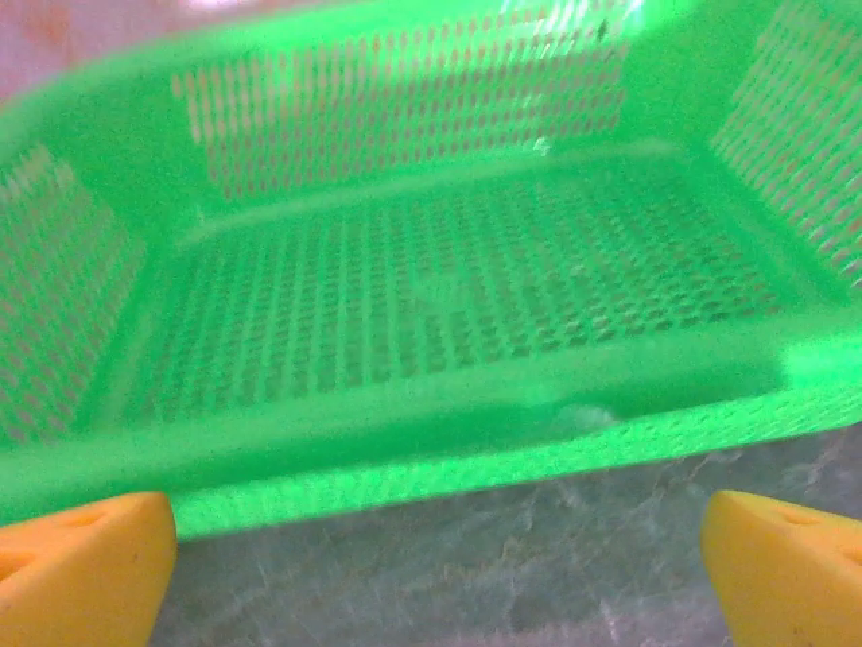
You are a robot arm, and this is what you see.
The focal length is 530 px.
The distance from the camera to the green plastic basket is 284 millimetres.
